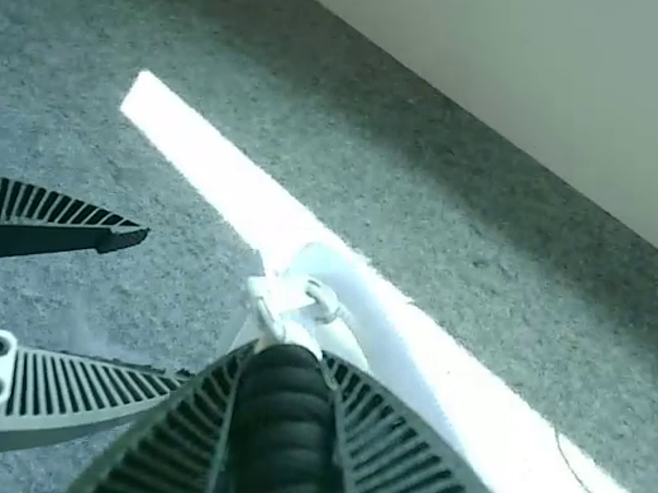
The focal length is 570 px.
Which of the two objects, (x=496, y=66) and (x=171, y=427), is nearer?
(x=171, y=427)

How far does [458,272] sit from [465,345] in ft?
0.20

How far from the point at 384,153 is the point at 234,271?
0.571 ft

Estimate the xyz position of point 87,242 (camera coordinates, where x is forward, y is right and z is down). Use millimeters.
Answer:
(205, -86, -2)

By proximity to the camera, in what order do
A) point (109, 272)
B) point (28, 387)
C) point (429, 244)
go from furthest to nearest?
point (429, 244) → point (109, 272) → point (28, 387)

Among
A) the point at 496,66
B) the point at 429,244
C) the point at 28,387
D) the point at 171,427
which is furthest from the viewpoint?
the point at 496,66

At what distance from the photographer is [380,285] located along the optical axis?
0.41 m

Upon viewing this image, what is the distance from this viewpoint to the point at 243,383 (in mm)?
112

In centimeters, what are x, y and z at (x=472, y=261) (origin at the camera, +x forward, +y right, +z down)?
(43.6, 11.0, 1.1)

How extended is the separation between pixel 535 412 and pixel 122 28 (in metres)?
0.47

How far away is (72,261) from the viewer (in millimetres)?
377

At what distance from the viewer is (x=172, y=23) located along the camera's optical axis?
537 millimetres

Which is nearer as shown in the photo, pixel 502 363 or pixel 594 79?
pixel 502 363

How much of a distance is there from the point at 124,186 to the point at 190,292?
0.10 m

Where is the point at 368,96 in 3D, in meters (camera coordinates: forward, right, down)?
(0.524, 0.037, -0.137)

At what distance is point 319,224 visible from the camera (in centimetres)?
43.1

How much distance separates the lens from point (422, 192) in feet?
1.54

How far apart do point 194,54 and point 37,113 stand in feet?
0.47

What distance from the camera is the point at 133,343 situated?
0.35 m

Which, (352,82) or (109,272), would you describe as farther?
(352,82)

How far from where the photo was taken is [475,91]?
0.52 m

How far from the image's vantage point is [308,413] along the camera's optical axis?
102mm

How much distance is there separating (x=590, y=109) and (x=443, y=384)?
25.4 centimetres
